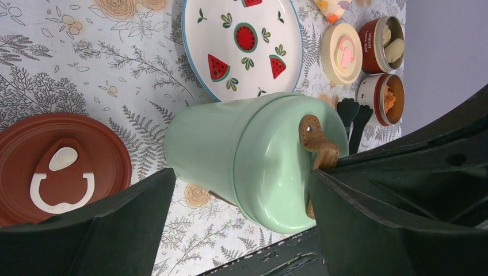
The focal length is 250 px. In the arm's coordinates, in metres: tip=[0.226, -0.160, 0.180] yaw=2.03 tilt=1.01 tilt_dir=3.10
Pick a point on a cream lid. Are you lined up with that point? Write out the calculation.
Cream lid: at (341, 52)
Spot straight below the gripper: (152, 152)
Offset right in the picture ≈ 0.345 m
Offset up in the picture ≈ 0.177 m
Picture right, in the arm's axes = (cos(yaw), sin(yaw)) = (cos(2.03), sin(2.03)) = (-0.443, 0.896)
Picture up, in the arm's axes = (-sin(yaw), cos(yaw)) = (-0.896, -0.443)
Move = offset right * picture right + offset up * picture up = 0.345 * (-0.443, 0.896) + 0.177 * (-0.896, -0.443) = (-0.311, 0.231) m
Target = tip + move = (0.226, -0.160) + (-0.311, 0.231) = (-0.085, 0.071) m
Length of the move = sqrt((-0.311)^2 + 0.231^2) = 0.387 m
Lined up (within 0.02 m)? 0.387 >= 0.02, so no
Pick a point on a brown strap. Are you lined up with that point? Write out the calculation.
Brown strap: at (316, 143)
Spot straight below the gripper: (152, 152)
Offset right in the picture ≈ 0.052 m
Offset up in the picture ≈ 0.015 m
Picture right, in the arm's axes = (cos(yaw), sin(yaw)) = (cos(2.03), sin(2.03)) = (-0.443, 0.896)
Picture up, in the arm's axes = (-sin(yaw), cos(yaw)) = (-0.896, -0.443)
Move = offset right * picture right + offset up * picture up = 0.052 * (-0.443, 0.896) + 0.015 * (-0.896, -0.443) = (-0.036, 0.040) m
Target = tip + move = (0.226, -0.160) + (-0.036, 0.040) = (0.190, -0.120) m
Length of the move = sqrt((-0.036)^2 + 0.040^2) = 0.054 m
Lined up (within 0.02 m)? 0.054 >= 0.02, so no
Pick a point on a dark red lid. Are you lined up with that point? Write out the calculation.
Dark red lid: at (49, 131)
Spot straight below the gripper: (152, 152)
Offset right in the picture ≈ -0.094 m
Offset up in the picture ≈ 0.023 m
Picture right, in the arm's axes = (cos(yaw), sin(yaw)) = (cos(2.03), sin(2.03)) = (-0.443, 0.896)
Picture up, in the arm's axes = (-sin(yaw), cos(yaw)) = (-0.896, -0.443)
Move = offset right * picture right + offset up * picture up = -0.094 * (-0.443, 0.896) + 0.023 * (-0.896, -0.443) = (0.021, -0.094) m
Target = tip + move = (0.226, -0.160) + (0.021, -0.094) = (0.247, -0.254) m
Length of the move = sqrt(0.021^2 + (-0.094)^2) = 0.096 m
Lined up (within 0.02 m)? 0.096 >= 0.02, so no
